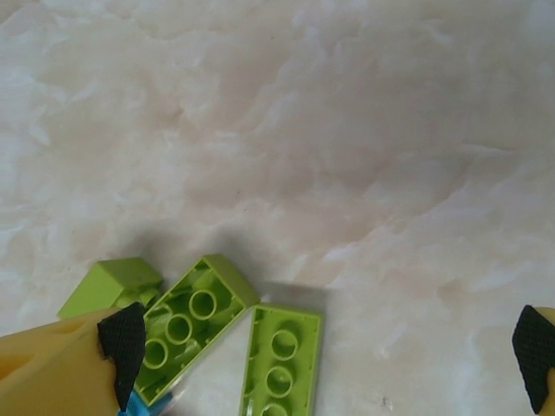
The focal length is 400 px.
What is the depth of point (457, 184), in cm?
18.7
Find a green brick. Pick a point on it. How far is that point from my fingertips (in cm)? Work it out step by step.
Where the fingertips would meet: pixel (327, 327), depth: about 9.3 cm
Green brick: pixel (285, 334), depth: about 18.4 cm
Forward = object depth - fingertip depth = 18.4 - 9.3 = 9.1 cm
Right of the fingertips: about -1.9 cm
Down from the fingertips: about 3.8 cm
Straight-line distance = sqrt(forward^2 + right^2 + down^2) = sqrt(9.1^2 + (-1.9)^2 + 3.8^2) = 10.0 cm
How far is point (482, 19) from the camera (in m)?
0.196
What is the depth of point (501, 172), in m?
0.184
